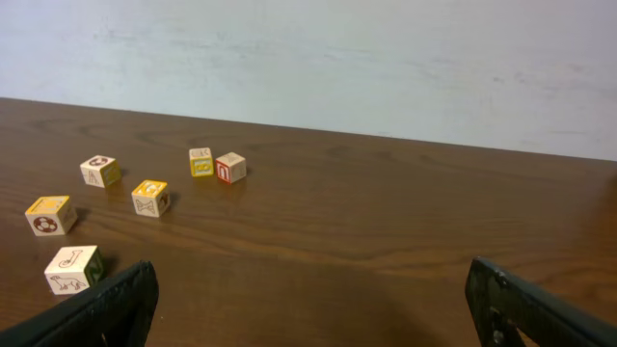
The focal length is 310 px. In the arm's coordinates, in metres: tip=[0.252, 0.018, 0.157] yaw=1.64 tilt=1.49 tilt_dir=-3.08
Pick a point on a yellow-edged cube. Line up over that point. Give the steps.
Yellow-edged cube: at (150, 193)
Going straight down, the gripper lands: below the image
Gap right in the image ≈ -0.172 m
Gap up in the image ≈ 0.231 m
Image right, in the arm's axes = (cos(yaw), sin(yaw)) = (cos(1.64), sin(1.64)) = (-0.069, 0.998)
Image up, in the arm's axes = (-sin(yaw), cos(yaw)) = (-0.998, -0.069)
Move = gap right × image right + gap up × image up = -0.172 × (-0.069, 0.998) + 0.231 × (-0.998, -0.069) = (-0.219, -0.188) m
Goal = tip + move = (0.252, 0.018) + (-0.219, -0.188) = (0.033, -0.170) m
Distance to move = √((-0.219)² + (-0.188)²) = 0.289 m
Lined up already (within 0.02 m)? 0.289 ≥ 0.02, so no
